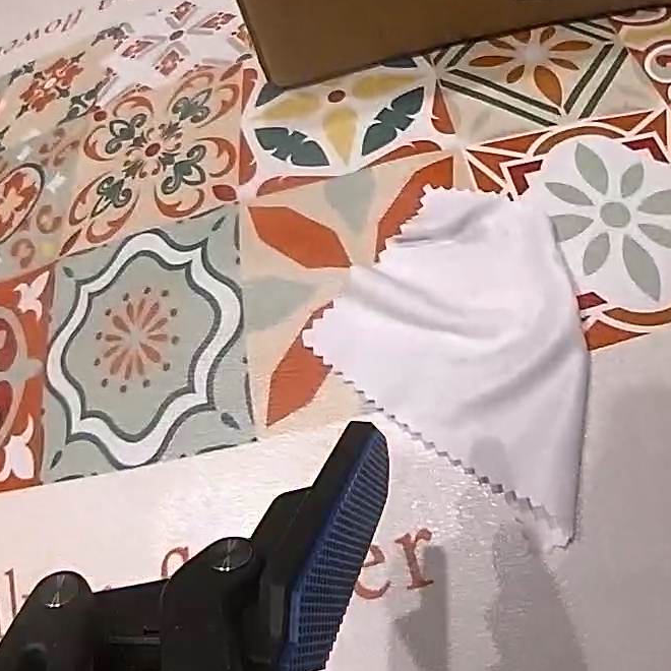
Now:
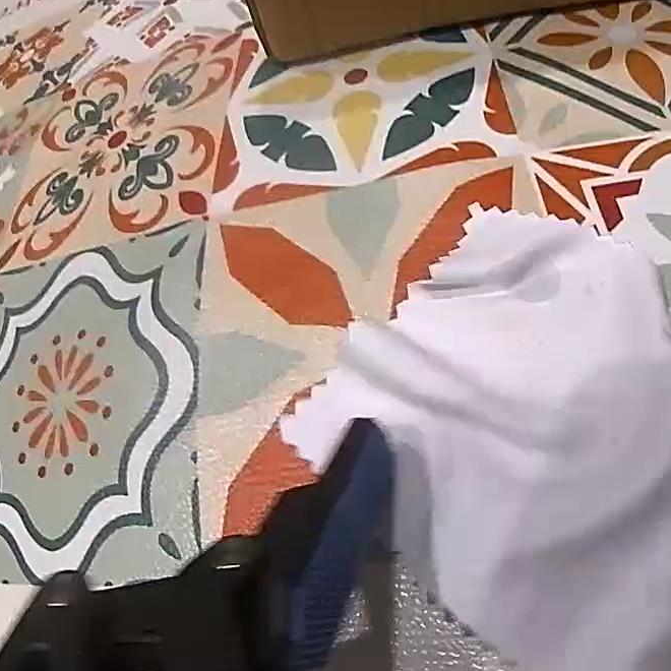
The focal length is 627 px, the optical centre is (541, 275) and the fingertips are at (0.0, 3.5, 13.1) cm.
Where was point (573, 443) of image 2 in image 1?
[498, 331]
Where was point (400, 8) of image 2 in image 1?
[366, 45]
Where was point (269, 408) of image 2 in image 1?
[297, 322]
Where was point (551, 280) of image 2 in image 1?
[481, 231]
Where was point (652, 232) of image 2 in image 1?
[548, 194]
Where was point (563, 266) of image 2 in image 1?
[488, 222]
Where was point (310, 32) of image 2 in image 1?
[300, 64]
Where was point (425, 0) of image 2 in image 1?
[385, 38]
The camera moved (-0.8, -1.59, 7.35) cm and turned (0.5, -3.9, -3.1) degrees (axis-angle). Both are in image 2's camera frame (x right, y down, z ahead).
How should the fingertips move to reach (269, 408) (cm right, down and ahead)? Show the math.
In image 1: (297, 322)
Lens distortion: too large to triangulate
Estimated depth ≈ 12.8 cm
Right of the camera ≈ -6.1 cm
Down from the camera ≈ 3.0 cm
Offset = (right, down, depth) - fingertips = (-6.1, 3.0, 12.8) - (0.0, 3.5, 13.1) = (-6.1, -0.5, -0.3) cm
Would closing now pinch that exact spot? no
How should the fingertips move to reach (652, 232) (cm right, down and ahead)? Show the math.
In image 1: (548, 194)
Lens distortion: small
Corrected for the turn = (548, 194) rotated by (-0.5, 3.9, 3.1) degrees = (595, 201)
Parallax in x = 595 - 652 = -57 px
Pixels from centre = 595 - 541 = 54 px
Depth = (focal length × move right - pixels from centre × move ahead) / parallax = (627 × (-0.8) - 54 × 7.35) / (-57) = (-501.6 - 396.9) / (-57) = -898.5 / (-57) = 15.8 cm
Right of the camera = (x - centre x) × depth / focal length = (652 - 541) × 15.8 / 627 = 2.8 cm
Down from the camera = (y - centre y) × depth / focal length = (232 - 275) × 15.8 / 627 = -1.1 cm
Offset = (right, down, depth) - fingertips = (2.8, -1.1, 15.8) - (0.0, 3.5, 13.1) = (2.8, -4.6, 2.7) cm
Would closing now pinch that exact spot? no
